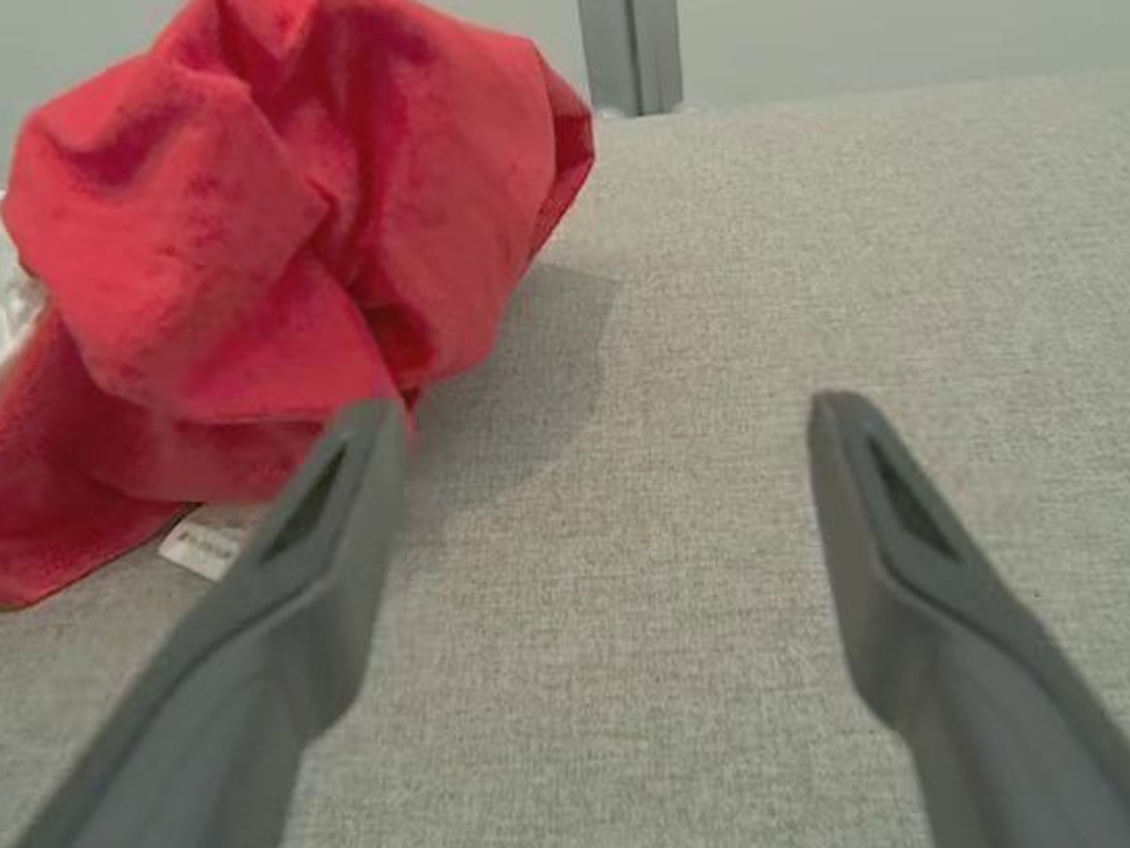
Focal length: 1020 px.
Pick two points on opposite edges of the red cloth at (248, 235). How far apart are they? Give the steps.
Physical size: about 14.3 cm
Opposite edges: (3, 394), (536, 50)
Apparent size = sqrt((536 - 3)^2 + (394 - 50)^2) = 634 px
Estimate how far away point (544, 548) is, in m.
0.237
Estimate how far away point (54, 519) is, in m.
0.243
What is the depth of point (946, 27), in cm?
73.3
